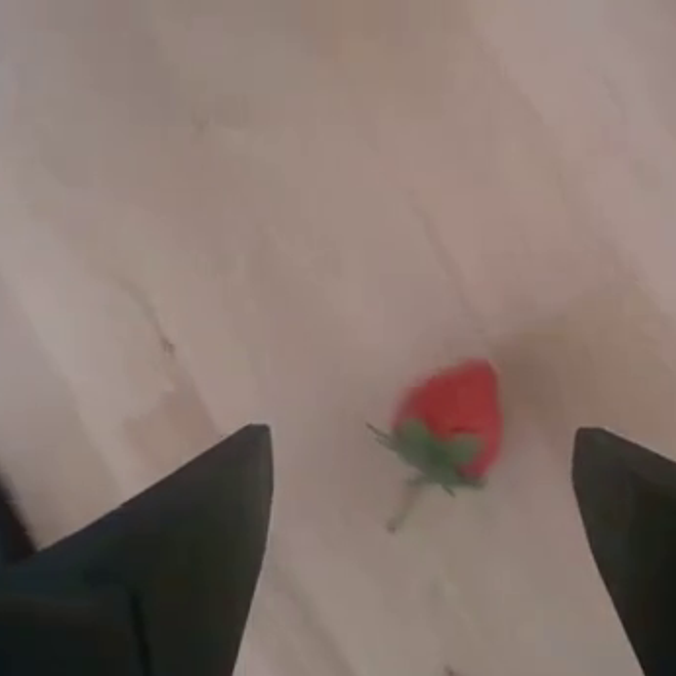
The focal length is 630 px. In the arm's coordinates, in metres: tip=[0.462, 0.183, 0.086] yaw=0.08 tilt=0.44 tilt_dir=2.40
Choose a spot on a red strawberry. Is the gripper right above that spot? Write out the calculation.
Red strawberry: at (450, 430)
Where the gripper would land: (496, 405)
Error right in the image ≈ -0.012 m
Error up in the image ≈ -0.006 m
Image right, in the arm's axes = (cos(yaw), sin(yaw)) = (cos(0.08), sin(0.08)) = (0.997, 0.080)
Image up, in the arm's axes = (-sin(yaw), cos(yaw)) = (-0.080, 0.997)
Move = error right × image right + error up × image up = -0.012 × (0.997, 0.080) + (-0.006) × (-0.080, 0.997) = (-0.011, -0.007) m
New position = tip + move = (0.462, 0.183) + (-0.011, -0.007) = (0.451, 0.176) m
Length of the move = √((-0.011)² + (-0.007)²) = 0.013 m
Lined up (within 0.02 m)? 0.013 < 0.02, so yes
